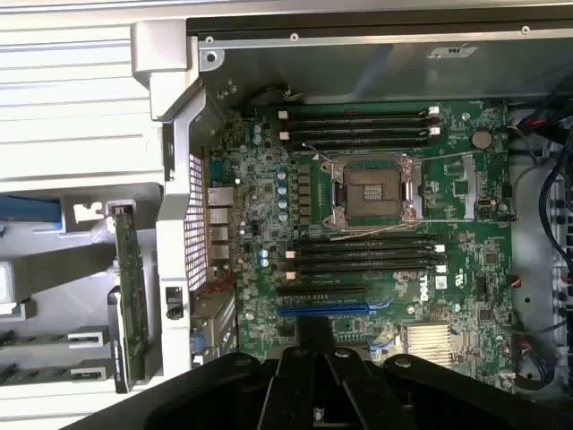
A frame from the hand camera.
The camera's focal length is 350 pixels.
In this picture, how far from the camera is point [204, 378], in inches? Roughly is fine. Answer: 4 in
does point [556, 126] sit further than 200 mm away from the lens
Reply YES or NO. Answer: YES
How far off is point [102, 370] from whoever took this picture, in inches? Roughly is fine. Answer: 14 in
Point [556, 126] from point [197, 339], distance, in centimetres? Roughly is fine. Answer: 39 cm
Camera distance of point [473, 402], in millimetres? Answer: 81 mm
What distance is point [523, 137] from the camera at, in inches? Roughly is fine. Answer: 14 in
